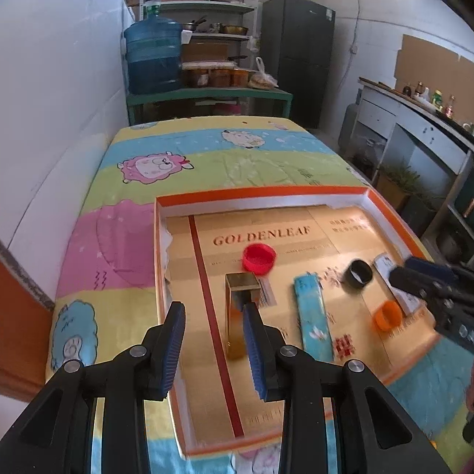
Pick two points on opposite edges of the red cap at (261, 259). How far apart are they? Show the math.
Actual size ~ 3.1 cm
Edge pixels: (243, 250), (273, 266)
Size in pixels = sqrt((273 - 243)**2 + (266 - 250)**2) = 34 px
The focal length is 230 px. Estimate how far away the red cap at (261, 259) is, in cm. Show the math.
Depth = focal length * actual size / size in pixels = 230 * 3.1 / 34 = 21.0 cm
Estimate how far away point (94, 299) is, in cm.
18.1
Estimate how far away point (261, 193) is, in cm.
25.0
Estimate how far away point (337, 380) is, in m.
0.064
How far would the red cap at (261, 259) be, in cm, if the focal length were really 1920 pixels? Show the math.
Depth = focal length * actual size / size in pixels = 1920 * 3.1 / 34 = 175.1 cm
